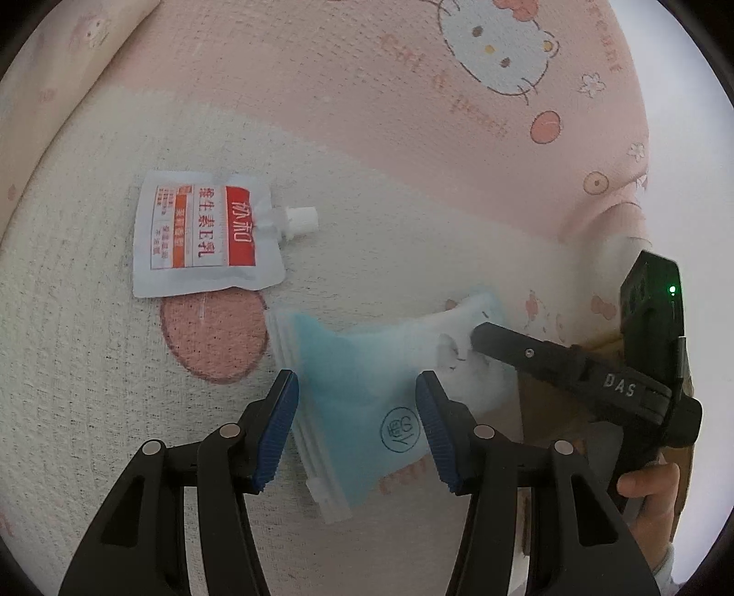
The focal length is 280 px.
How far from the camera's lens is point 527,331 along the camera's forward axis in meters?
0.310

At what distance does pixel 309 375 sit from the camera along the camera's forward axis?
12.0cm

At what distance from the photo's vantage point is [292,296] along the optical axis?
0.144 metres

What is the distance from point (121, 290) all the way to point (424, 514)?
213 mm

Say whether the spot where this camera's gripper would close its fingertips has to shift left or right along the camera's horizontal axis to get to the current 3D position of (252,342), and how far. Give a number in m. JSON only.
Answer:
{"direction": "left", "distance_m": 0.052}

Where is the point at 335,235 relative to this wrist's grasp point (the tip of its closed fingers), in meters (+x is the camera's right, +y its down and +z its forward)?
(-0.017, -0.078, 0.043)

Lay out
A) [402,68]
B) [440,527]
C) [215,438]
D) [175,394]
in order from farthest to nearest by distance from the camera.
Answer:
1. [402,68]
2. [440,527]
3. [175,394]
4. [215,438]

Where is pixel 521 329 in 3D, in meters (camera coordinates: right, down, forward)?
(0.191, 0.029, 0.300)

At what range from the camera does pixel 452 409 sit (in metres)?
0.090

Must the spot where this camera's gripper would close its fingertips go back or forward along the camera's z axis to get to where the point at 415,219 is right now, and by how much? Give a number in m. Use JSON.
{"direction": "forward", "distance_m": 0.101}

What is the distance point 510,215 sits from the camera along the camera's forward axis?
37.7 cm

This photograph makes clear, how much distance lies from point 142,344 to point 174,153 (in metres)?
0.110

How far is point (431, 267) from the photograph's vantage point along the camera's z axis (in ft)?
0.732

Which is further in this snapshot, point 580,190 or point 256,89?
point 580,190

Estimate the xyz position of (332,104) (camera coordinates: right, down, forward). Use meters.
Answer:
(-0.026, -0.170, 0.194)

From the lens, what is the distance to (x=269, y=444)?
77 millimetres

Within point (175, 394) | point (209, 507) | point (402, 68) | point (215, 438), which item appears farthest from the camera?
point (402, 68)

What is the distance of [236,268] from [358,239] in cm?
8.9

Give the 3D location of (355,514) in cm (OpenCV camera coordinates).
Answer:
(-0.4, 11.3, 12.2)

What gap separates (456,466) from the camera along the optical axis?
65mm

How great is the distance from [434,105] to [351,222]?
0.593 feet

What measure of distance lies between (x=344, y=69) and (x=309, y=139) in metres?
0.080

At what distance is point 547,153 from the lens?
1.059 ft

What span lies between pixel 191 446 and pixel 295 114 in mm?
222

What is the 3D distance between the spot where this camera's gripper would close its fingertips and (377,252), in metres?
0.094

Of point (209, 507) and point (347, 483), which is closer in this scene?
point (209, 507)
